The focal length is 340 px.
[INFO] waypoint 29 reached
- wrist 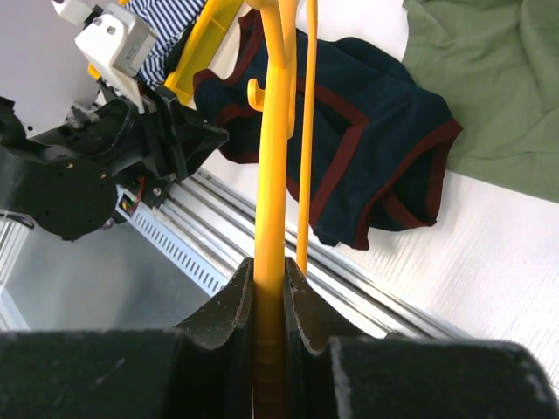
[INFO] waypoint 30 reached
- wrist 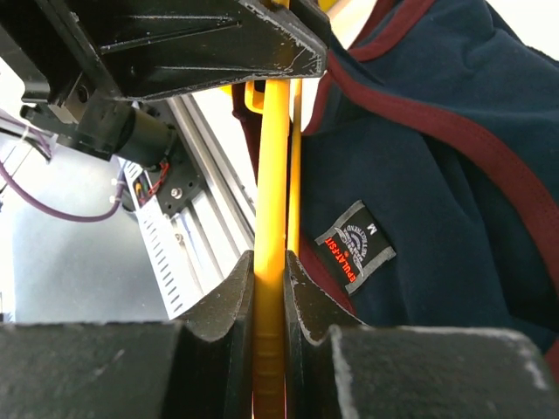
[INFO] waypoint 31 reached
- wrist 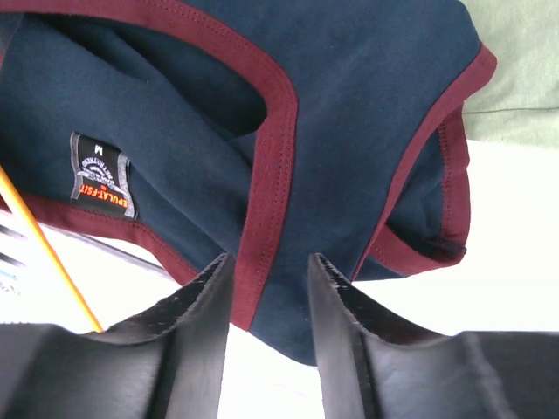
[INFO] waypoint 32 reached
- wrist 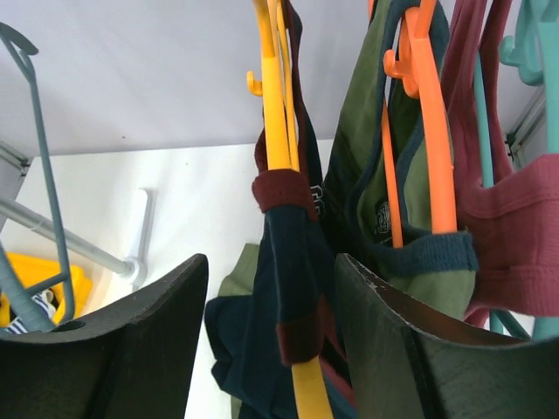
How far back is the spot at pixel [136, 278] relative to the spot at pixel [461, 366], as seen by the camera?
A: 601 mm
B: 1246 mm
A
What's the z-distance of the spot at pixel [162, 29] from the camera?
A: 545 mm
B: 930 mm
A
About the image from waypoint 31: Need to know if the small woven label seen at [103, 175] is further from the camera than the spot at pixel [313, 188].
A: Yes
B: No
A
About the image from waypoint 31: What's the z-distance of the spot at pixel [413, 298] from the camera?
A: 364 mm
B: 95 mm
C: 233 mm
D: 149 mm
C
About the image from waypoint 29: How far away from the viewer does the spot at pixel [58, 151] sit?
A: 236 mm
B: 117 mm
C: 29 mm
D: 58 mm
A
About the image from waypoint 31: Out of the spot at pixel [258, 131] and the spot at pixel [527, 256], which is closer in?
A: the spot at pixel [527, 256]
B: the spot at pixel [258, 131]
B
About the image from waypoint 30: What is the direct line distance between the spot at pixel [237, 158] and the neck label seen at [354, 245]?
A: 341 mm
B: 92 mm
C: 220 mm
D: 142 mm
C
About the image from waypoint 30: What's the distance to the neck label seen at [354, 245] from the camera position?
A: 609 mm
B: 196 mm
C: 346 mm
B
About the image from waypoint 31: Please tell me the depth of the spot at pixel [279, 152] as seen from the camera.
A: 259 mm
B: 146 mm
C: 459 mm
B
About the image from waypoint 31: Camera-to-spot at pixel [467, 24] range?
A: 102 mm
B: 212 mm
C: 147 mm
C
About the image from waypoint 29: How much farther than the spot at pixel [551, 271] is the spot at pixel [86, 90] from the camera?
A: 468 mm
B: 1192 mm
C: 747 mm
A
